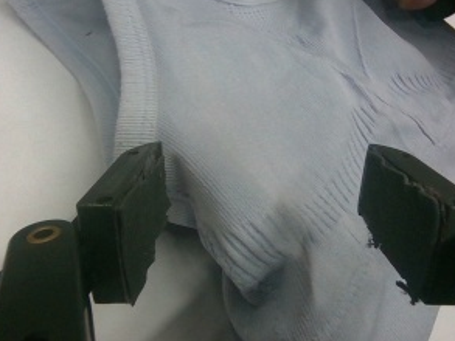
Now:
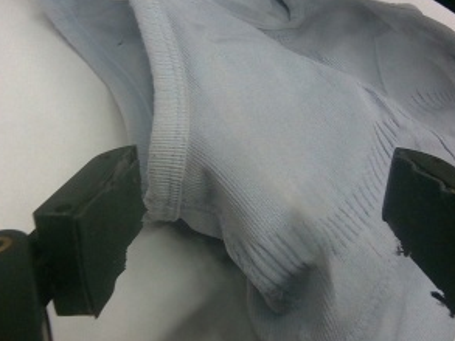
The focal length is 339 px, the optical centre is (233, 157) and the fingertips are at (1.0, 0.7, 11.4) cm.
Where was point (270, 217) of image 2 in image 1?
[242, 205]
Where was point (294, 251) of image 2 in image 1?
[268, 240]
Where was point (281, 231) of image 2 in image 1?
[255, 219]
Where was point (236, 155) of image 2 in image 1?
[208, 141]
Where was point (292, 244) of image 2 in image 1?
[266, 232]
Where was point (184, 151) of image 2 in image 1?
[151, 137]
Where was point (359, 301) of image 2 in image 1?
[337, 289]
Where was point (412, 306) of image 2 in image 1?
[390, 291]
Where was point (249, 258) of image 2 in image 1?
[221, 247]
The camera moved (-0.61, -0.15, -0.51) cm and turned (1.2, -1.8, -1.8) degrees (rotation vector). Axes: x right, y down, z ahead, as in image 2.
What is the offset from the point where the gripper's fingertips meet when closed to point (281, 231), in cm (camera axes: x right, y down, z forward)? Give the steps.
Match in image 1: (255, 219)
Lens distortion: small
Corrected for the turn = (255, 219) rotated by (-1.2, 1.8, 1.8) degrees = (264, 227)
Parallax in x = 264 − 281 = -17 px
Pixels from centre = 264 − 233 = 31 px
Depth = (focal length × move right − pixels from centre × move ahead) ÷ parallax = (339 × (-0.61) − 31 × (-0.51)) ÷ (-17) = (-206.79 − (-15.81)) ÷ (-17) = -190.98 ÷ (-17) = 11.2 cm
Right of the camera = (x − centre x) × depth ÷ focal length = (281 − 233) × 11.2 ÷ 339 = 1.6 cm
Down from the camera = (y − centre y) × depth ÷ focal length = (231 − 157) × 11.2 ÷ 339 = 2.4 cm
Offset = (right, down, depth) − fingertips = (1.6, 2.4, 11.2) − (1.0, 0.7, 11.4) = (0.6, 1.7, -0.2) cm
Between the fingers? maybe
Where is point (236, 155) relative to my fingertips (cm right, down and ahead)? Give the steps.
Match in image 1: (208, 141)
Lens distortion: small
Corrected for the turn = (208, 141) rotated by (-1.2, 1.8, 1.8) degrees = (219, 148)
Parallax in x = 219 − 236 = -17 px
Pixels from centre = 219 − 233 = -14 px
Depth = (focal length × move right − pixels from centre × move ahead) ÷ parallax = (339 × (-0.61) − (-14) × (-0.51)) ÷ (-17) = (-206.79 − 7.14) ÷ (-17) = -213.93 ÷ (-17) = 12.6 cm
Right of the camera = (x − centre x) × depth ÷ focal length = (236 − 233) × 12.6 ÷ 339 = 0.1 cm
Down from the camera = (y − centre y) × depth ÷ focal length = (155 − 157) × 12.6 ÷ 339 = -0.1 cm
Offset = (right, down, depth) − fingertips = (0.1, -0.1, 12.6) − (1.0, 0.7, 11.4) = (-0.9, -0.8, 1.2) cm
Between the fingers? maybe
